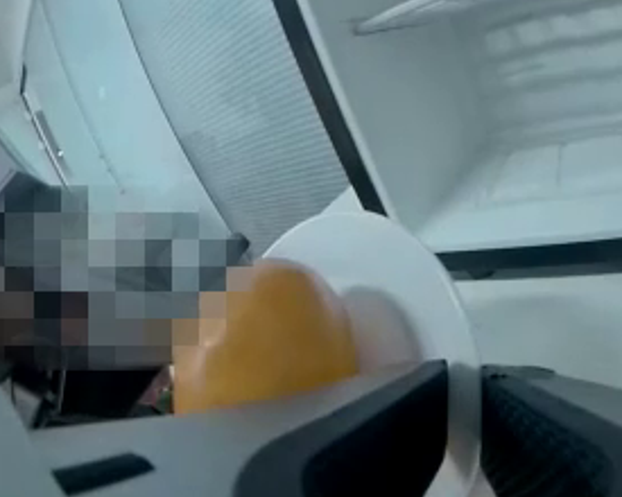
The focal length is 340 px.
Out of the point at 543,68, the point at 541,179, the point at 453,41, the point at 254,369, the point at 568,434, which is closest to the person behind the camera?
the point at 568,434

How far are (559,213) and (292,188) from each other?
103.3 cm

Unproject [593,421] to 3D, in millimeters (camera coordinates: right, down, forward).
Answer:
(52, 39, 50)

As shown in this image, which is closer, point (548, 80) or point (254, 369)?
point (254, 369)

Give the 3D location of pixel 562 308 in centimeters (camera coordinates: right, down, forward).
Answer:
(16.8, 4.9, 19.3)

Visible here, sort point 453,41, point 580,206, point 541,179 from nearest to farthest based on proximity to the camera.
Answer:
point 580,206, point 541,179, point 453,41

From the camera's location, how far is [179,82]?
1.232 meters

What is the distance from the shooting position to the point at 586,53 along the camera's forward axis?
0.229 m

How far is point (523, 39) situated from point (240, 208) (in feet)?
4.237

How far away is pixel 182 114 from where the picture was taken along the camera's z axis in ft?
4.384

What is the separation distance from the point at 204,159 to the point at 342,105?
1293mm

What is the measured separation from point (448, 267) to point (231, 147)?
3.733 feet

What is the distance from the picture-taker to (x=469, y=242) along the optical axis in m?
0.228

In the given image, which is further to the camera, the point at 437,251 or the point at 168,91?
the point at 168,91

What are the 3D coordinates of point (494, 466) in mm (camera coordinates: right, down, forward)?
(51, 73, 92)

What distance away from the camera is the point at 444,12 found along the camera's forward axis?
0.250 meters

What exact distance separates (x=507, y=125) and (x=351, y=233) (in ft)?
1.036

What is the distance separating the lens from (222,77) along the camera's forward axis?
1073 millimetres

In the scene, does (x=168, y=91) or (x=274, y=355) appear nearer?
(x=274, y=355)

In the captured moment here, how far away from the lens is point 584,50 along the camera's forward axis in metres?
0.229

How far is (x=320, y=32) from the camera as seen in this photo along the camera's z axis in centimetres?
20.4

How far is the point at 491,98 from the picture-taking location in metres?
0.328

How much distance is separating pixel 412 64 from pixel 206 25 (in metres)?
0.978
